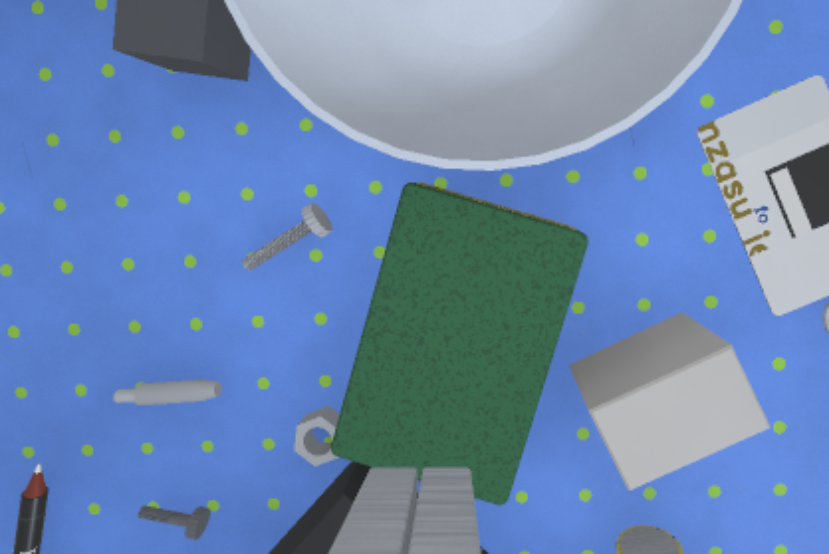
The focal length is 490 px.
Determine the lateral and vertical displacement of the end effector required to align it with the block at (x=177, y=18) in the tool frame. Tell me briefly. Approximately 3.7 inches to the left and 4.8 inches up.
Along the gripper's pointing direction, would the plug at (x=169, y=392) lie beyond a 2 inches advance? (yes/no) Yes
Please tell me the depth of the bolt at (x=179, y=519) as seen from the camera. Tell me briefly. 8.4 inches.
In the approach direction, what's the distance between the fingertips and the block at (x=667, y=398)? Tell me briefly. Approx. 2.5 inches.
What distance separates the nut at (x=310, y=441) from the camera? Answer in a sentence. The camera is 8.4 inches from the nut at (x=310, y=441).
